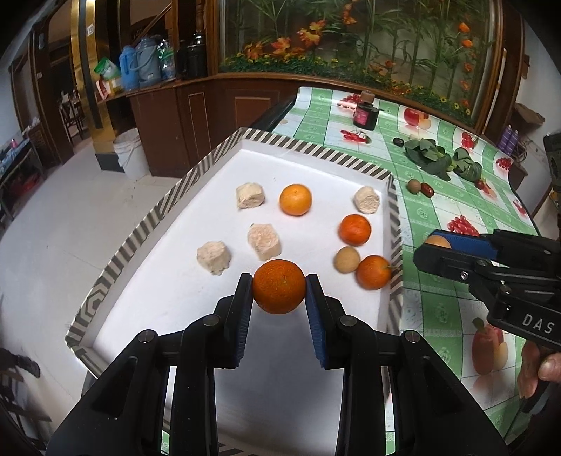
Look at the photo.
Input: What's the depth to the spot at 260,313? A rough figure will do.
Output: 163mm
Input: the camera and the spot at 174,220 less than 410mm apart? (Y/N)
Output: Y
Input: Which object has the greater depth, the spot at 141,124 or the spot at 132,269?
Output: The spot at 141,124
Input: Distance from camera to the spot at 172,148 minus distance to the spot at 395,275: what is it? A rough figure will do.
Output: 1142mm
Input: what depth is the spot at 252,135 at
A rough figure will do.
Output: 290mm
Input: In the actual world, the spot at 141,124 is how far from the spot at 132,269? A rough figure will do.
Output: 1524mm
